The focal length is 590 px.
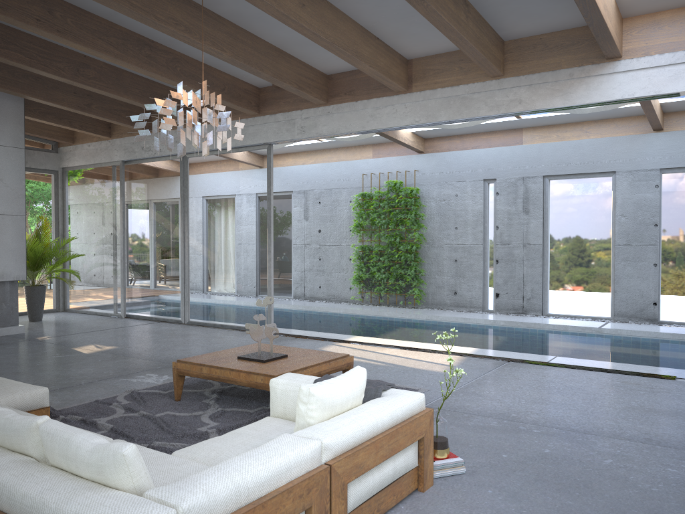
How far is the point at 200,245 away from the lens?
9.39m

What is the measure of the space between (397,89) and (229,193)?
10.6 feet

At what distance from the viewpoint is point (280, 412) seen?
3502 millimetres

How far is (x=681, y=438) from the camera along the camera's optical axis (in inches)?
157

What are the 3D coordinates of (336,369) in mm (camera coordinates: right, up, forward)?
(-47, -932, 4936)

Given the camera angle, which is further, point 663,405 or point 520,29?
point 520,29

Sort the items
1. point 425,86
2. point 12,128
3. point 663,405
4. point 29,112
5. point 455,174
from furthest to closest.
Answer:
point 455,174 > point 29,112 > point 12,128 > point 425,86 > point 663,405

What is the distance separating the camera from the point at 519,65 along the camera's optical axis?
20.9 feet

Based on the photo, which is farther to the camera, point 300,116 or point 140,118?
point 300,116

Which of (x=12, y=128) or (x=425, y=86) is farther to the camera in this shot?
(x=12, y=128)

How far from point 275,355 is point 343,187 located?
26.9 ft

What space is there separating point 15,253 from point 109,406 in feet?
16.0

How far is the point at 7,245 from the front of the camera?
8425mm

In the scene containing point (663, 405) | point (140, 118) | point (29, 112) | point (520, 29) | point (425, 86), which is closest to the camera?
point (140, 118)

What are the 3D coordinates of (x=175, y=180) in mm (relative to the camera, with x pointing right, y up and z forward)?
(-2723, 1250, 9680)

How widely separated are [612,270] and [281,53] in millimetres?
6535

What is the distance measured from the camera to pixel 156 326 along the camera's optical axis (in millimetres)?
9276

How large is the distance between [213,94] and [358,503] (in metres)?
2.93

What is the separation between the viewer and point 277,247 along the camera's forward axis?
13961 mm

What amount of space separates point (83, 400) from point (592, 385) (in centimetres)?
451

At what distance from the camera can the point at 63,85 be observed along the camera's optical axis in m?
8.44

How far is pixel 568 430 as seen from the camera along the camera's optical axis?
13.7 feet

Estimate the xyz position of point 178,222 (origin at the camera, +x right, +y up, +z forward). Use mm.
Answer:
(-2674, 561, 9660)
